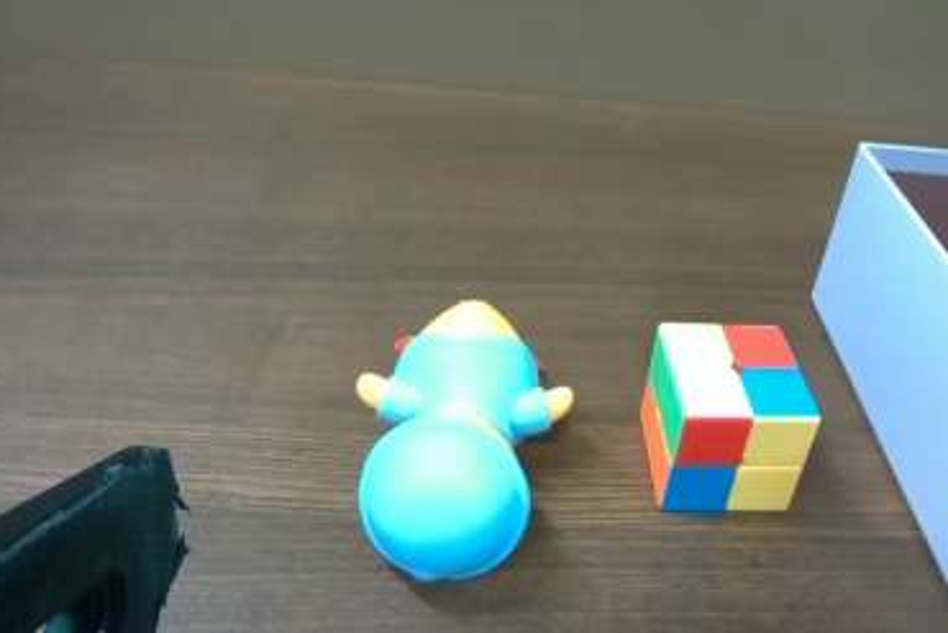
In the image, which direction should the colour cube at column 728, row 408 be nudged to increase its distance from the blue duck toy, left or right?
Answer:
Right
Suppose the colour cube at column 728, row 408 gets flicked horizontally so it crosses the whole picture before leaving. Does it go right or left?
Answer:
Left
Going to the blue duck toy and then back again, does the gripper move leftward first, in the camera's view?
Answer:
Yes
